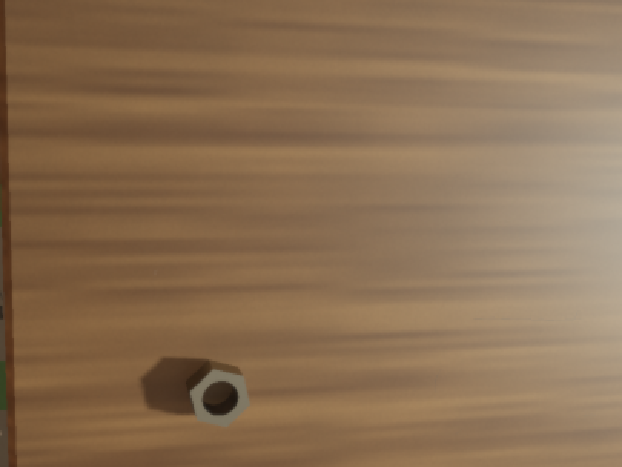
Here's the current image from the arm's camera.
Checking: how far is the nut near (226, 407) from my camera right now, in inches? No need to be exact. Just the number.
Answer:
8
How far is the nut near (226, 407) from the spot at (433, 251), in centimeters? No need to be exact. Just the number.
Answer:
6
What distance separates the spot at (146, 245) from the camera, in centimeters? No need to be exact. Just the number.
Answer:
19
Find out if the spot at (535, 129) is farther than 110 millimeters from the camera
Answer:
yes
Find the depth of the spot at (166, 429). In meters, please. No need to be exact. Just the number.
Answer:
0.20
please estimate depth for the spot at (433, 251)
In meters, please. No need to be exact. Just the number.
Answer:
0.21
